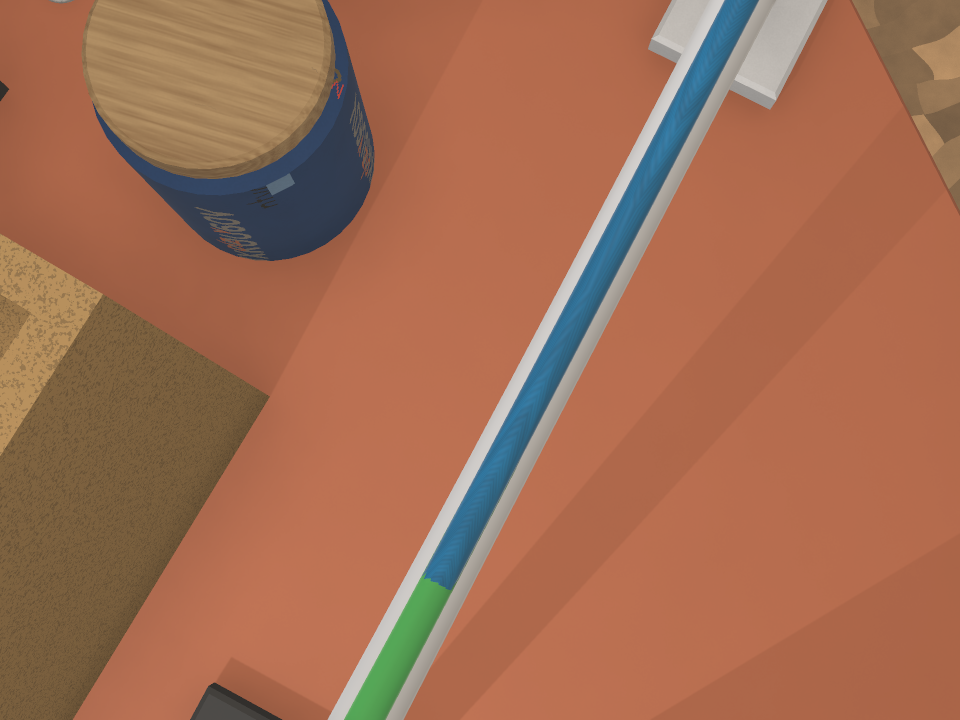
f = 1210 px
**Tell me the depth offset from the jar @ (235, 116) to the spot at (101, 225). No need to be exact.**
12 cm

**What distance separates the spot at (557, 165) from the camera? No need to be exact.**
51 cm

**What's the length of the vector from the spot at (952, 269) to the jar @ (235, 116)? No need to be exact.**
30 cm

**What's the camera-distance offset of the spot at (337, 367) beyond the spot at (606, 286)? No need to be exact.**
25 cm

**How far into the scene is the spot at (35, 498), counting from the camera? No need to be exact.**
31 cm

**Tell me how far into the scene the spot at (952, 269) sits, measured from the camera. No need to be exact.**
50 cm

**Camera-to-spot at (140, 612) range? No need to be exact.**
48 cm

